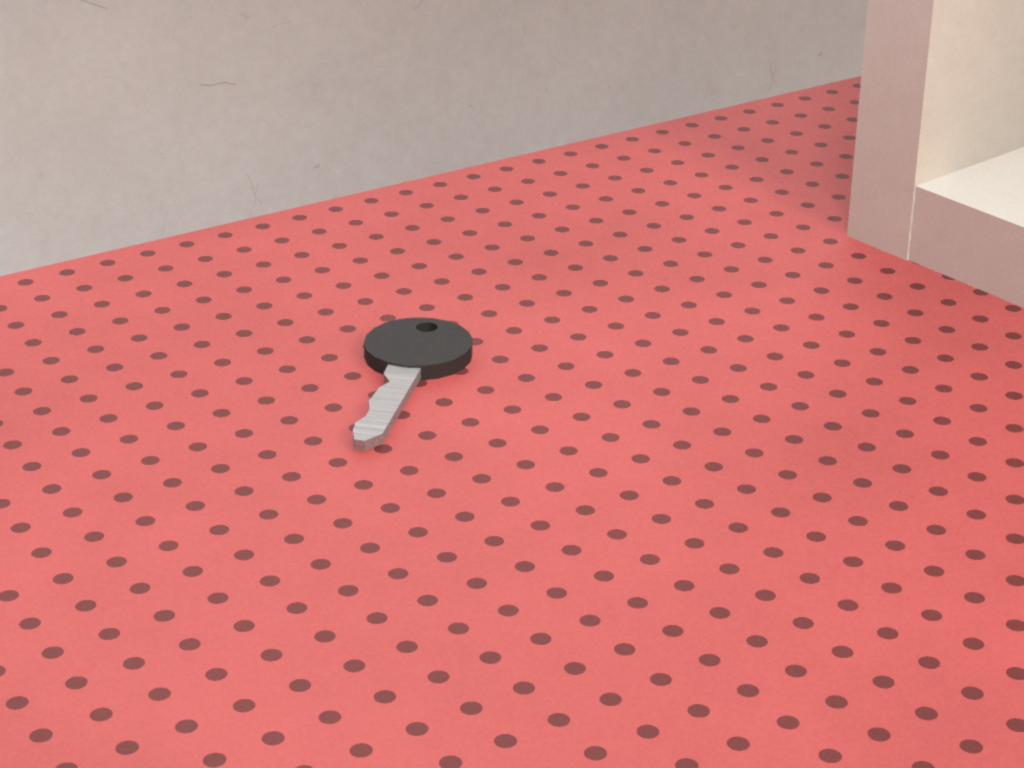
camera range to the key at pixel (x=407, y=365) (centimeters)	36.1
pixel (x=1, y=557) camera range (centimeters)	31.0
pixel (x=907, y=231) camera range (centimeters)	40.7
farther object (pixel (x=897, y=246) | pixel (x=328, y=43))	pixel (x=328, y=43)
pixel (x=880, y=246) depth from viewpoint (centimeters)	41.3
